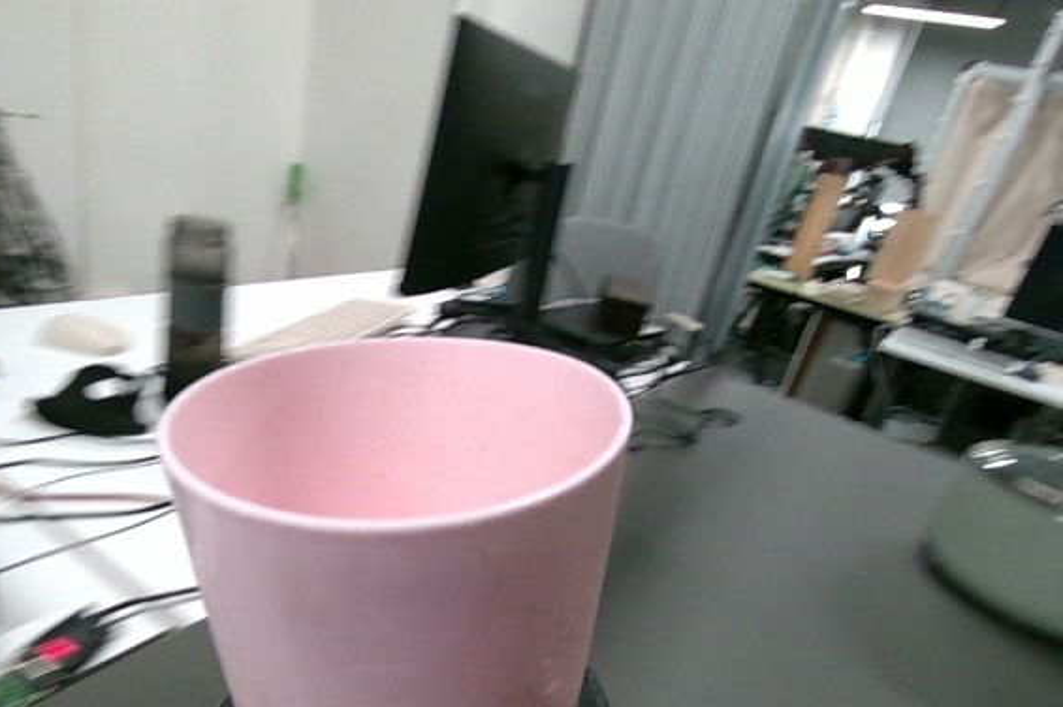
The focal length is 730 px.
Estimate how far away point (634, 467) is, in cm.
93.6
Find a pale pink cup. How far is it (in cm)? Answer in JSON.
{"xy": [396, 502], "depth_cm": 14.9}
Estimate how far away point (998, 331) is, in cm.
229.4
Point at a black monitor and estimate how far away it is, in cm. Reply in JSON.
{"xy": [495, 177], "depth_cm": 99.5}
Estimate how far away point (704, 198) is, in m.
2.381
